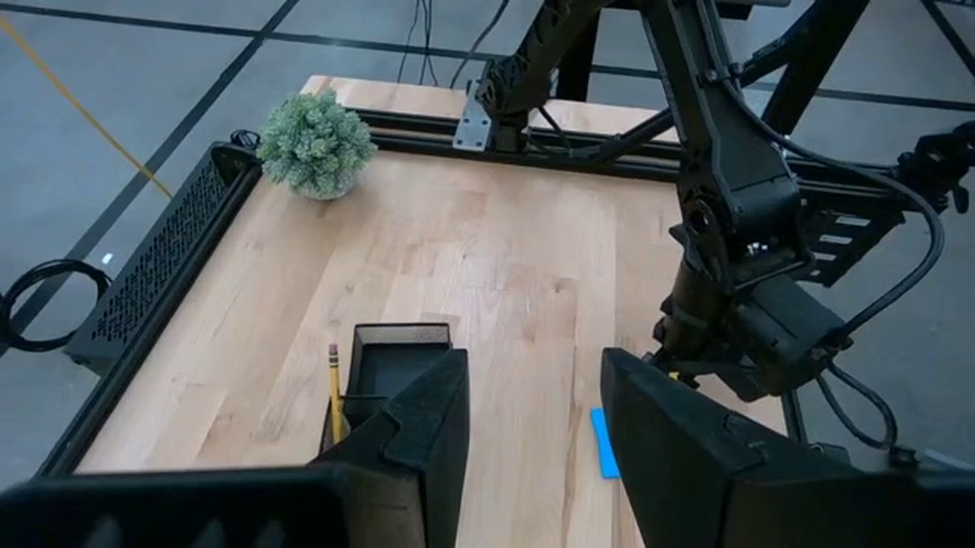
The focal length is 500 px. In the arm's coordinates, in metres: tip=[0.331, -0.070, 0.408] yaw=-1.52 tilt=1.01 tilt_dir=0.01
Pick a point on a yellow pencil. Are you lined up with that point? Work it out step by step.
Yellow pencil: pixel (335, 387)
Spot straight below the gripper: below the image
Error right in the image ≈ -0.131 m
Error up in the image ≈ 0.140 m
Image right, in the arm's axes = (cos(yaw), sin(yaw)) = (cos(-1.52), sin(-1.52)) = (0.051, -0.999)
Image up, in the arm's axes = (-sin(yaw), cos(yaw)) = (0.999, 0.051)
Move = error right * image right + error up * image up = -0.131 * (0.051, -0.999) + 0.140 * (0.999, 0.051) = (0.133, 0.138) m
New position = tip + move = (0.331, -0.070) + (0.133, 0.138) = (0.464, 0.068) m
Length of the move = sqrt(0.133^2 + 0.138^2) = 0.192 m
Lined up (within 0.02 m)? 0.192 >= 0.02, so no
